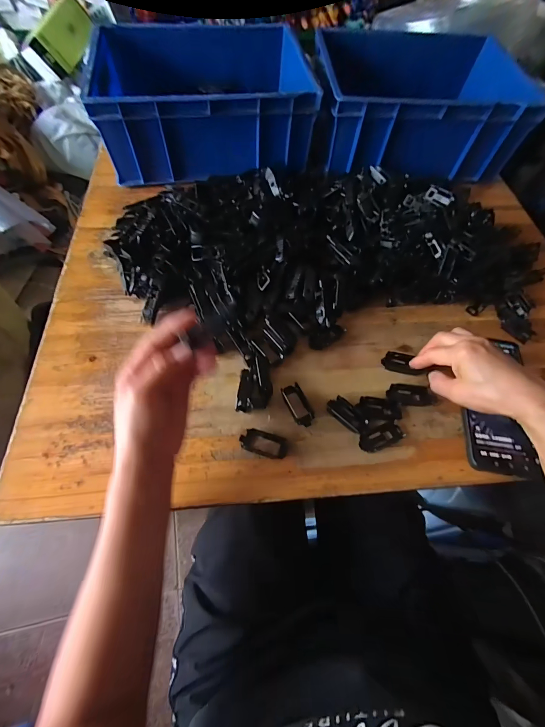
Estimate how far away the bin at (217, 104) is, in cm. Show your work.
Edge pixels: (82, 101), (320, 101)
Physical size ≈ 41.4 cm
Size in pixels = 320 − 82 = 238 px
Focal length ≈ 320 px
Distance from the camera = focal length × physical size ÷ size in pixels = 320 × 41.4 ÷ 238 = 55.7 cm
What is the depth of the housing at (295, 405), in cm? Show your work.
Edge pixels: (287, 385), (309, 426)
Physical size ≈ 5.3 cm
Size in pixels = √((309 − 287)² + (426 − 385)²) = 47 px
Distance from the camera = focal length × physical size ÷ size in pixels = 320 × 5.3 ÷ 47 = 36.1 cm
